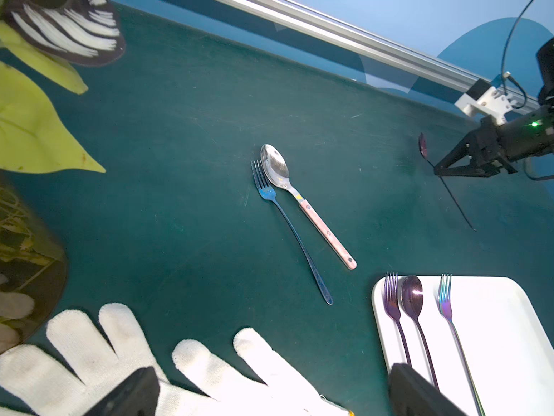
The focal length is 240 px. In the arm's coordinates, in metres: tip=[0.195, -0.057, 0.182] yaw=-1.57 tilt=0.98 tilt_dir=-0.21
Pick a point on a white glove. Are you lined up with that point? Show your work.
White glove: pixel (195, 371)
Going straight down, the gripper lands at: (224, 362)
Offset right in the image ≈ -0.027 m
Offset up in the image ≈ -0.007 m
Image right, in the arm's axes = (cos(yaw), sin(yaw)) = (cos(-1.57), sin(-1.57)) = (0.001, -1.000)
Image up, in the arm's axes = (-sin(yaw), cos(yaw)) = (1.000, 0.001)
Move = offset right · image right + offset up · image up = -0.027 · (0.001, -1.000) + (-0.007) · (1.000, 0.001) = (-0.007, 0.027) m
New position = tip + move = (0.195, -0.057) + (-0.007, 0.027) = (0.188, -0.030) m
Distance to move = √((-0.007)² + 0.027²) = 0.028 m
Lined up (within 0.02 m)? 0.028 ≥ 0.02, so no
